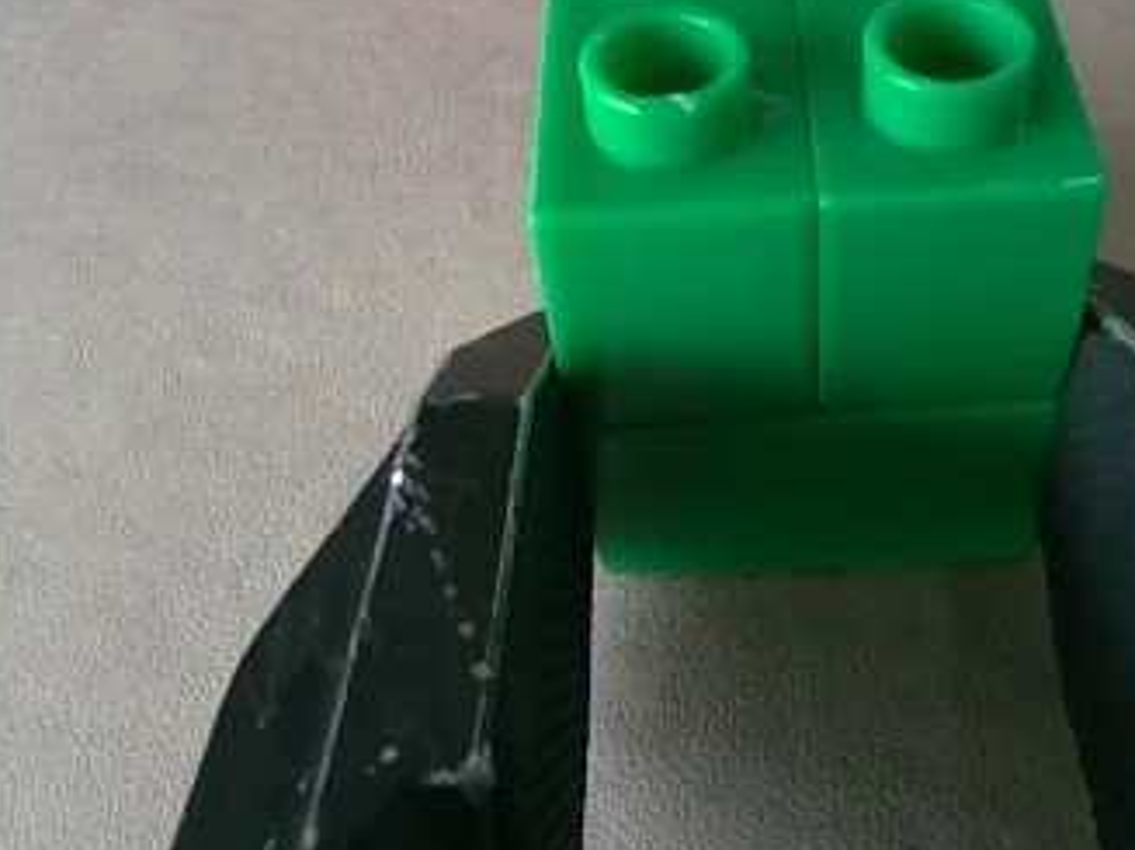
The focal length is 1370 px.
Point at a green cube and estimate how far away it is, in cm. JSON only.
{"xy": [668, 213], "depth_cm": 7.7}
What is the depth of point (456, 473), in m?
0.078
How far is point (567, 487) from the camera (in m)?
0.090
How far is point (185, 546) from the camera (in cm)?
10.5
